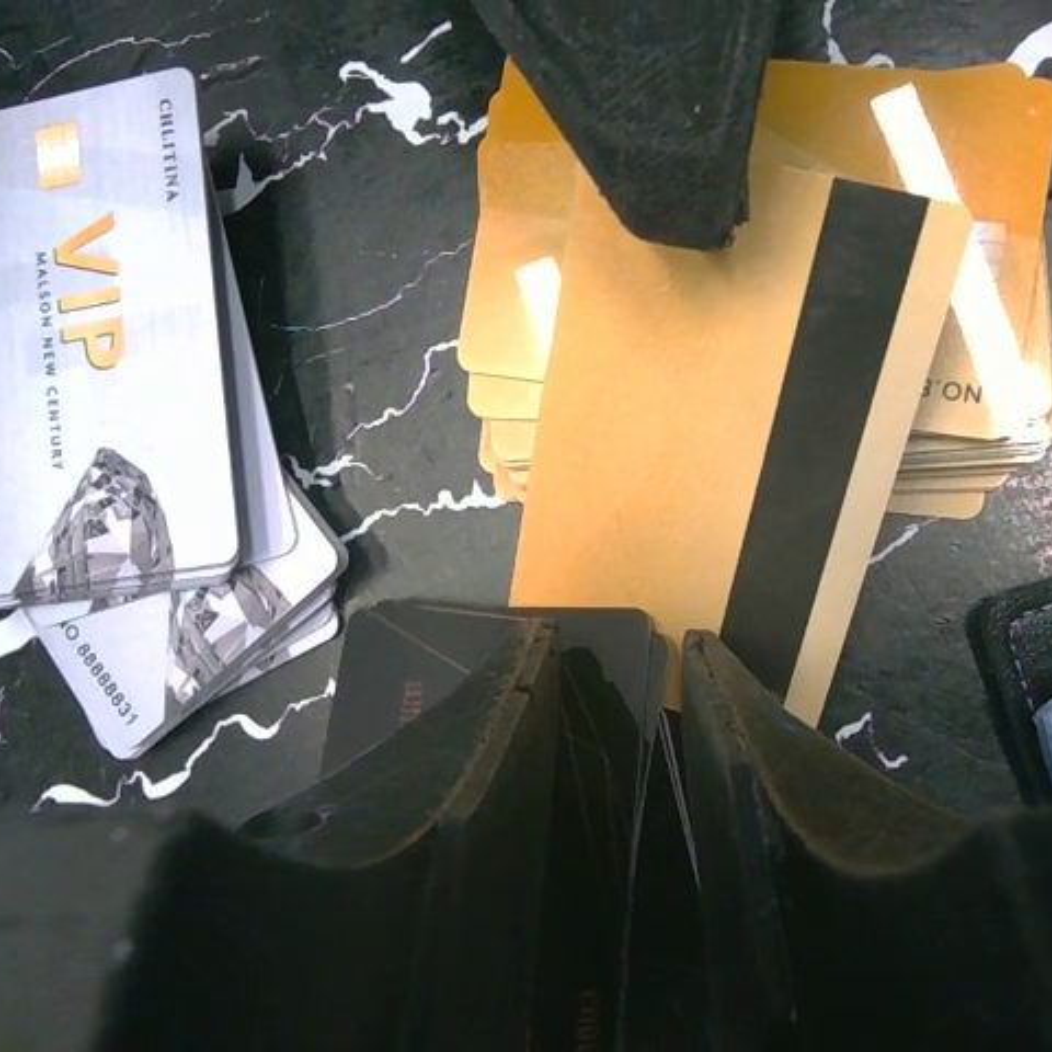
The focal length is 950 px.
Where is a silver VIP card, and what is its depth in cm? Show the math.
Position in the image: (90, 450)
Opposite edges: (62, 97), (101, 597)
Size in the image = √((101 - 62)² + (597 - 97)²) = 502 px
Real size ≈ 8.8 cm
Depth = focal length × real size / size in the image = 950 × 8.8 / 502 = 16.7 cm
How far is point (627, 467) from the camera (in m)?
0.15
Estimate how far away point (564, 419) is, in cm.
14.8
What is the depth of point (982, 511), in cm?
15.3
